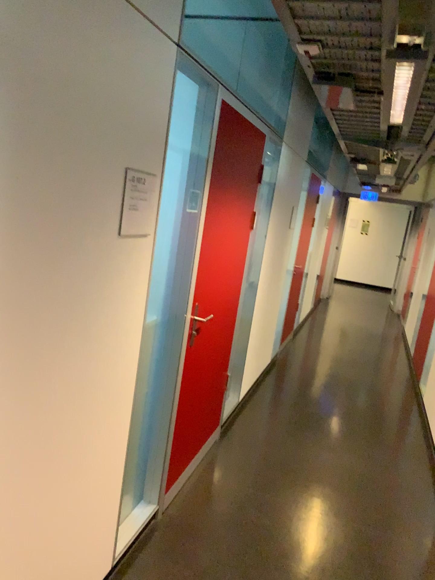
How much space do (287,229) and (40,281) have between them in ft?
11.7

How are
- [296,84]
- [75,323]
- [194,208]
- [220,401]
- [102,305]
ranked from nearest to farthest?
[75,323]
[102,305]
[194,208]
[220,401]
[296,84]

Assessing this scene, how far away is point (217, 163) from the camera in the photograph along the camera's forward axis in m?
2.36

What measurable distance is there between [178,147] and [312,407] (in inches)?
112

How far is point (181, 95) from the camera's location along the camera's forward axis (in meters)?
2.11

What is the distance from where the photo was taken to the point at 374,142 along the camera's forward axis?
3902 mm

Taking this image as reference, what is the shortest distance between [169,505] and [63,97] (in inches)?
86.0

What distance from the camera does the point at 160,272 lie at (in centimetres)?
225

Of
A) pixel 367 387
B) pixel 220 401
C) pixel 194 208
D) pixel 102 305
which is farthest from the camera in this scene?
pixel 367 387

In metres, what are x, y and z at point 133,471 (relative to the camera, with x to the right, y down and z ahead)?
(-0.38, 0.86, 2.21)

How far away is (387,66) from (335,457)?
100 inches

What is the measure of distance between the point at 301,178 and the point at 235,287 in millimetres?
1919

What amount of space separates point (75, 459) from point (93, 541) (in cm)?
47

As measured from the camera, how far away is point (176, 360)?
2416 millimetres

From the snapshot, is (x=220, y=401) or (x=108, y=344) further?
(x=220, y=401)

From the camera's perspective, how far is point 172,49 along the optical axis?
165 centimetres

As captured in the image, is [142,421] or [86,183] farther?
[142,421]

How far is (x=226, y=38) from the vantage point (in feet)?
11.7

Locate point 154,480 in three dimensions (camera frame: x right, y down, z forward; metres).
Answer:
(-0.32, 1.01, 2.47)

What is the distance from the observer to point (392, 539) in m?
2.60

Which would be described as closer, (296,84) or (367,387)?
(296,84)

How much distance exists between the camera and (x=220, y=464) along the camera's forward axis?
121 inches

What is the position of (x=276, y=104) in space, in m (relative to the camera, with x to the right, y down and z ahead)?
(0.45, -1.34, 3.62)
